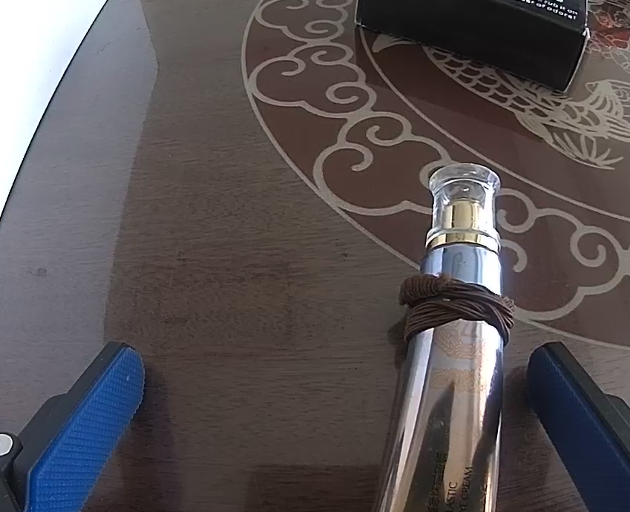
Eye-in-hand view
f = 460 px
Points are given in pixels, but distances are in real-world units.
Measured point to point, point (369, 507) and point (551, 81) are 17.8 centimeters apart.
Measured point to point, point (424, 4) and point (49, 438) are 20.1 centimeters apart.
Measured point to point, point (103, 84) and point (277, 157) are 10.2 centimeters apart.
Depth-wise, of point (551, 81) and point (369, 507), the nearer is point (369, 507).
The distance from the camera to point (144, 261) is 13.7 centimeters.
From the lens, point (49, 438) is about 7.1 centimeters away.
